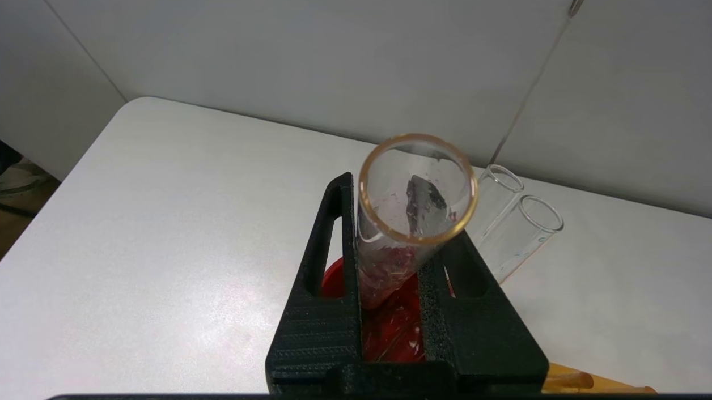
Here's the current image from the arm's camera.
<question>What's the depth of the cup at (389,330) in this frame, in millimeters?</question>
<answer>The depth is 251mm.</answer>
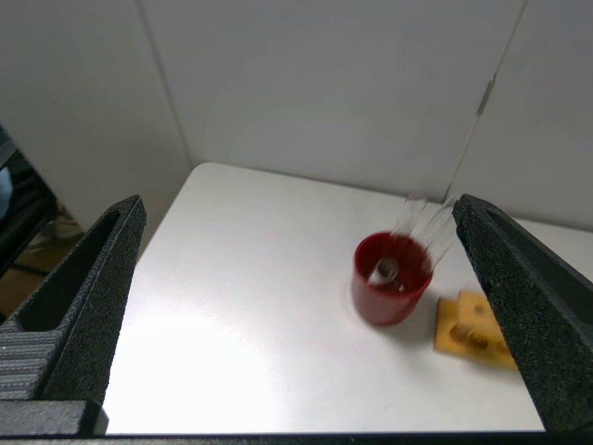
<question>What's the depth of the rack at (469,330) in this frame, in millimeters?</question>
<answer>The depth is 396mm.</answer>
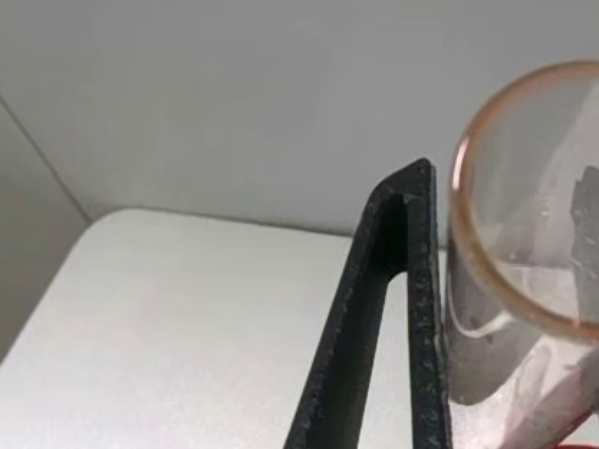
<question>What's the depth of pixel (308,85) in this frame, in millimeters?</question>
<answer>The depth is 432mm.</answer>
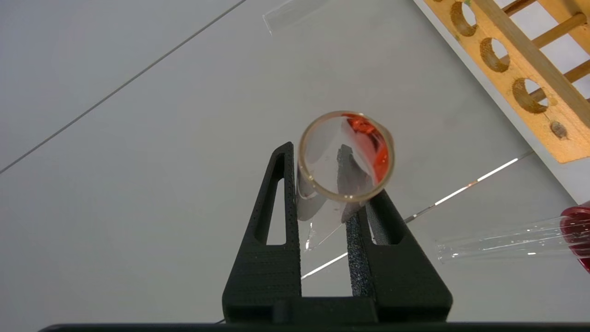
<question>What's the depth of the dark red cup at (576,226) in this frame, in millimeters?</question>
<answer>The depth is 195mm.</answer>
